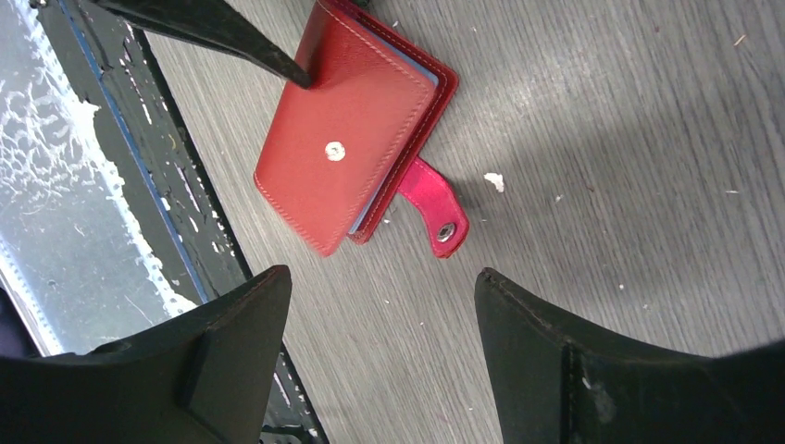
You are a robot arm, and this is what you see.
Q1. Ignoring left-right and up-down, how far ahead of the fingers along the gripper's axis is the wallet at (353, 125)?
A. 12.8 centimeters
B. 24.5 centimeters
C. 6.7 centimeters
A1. C. 6.7 centimeters

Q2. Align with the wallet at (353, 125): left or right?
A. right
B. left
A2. B. left

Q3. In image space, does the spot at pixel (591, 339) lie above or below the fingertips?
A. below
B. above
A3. A. below

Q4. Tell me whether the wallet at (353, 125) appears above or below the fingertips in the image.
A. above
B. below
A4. A. above

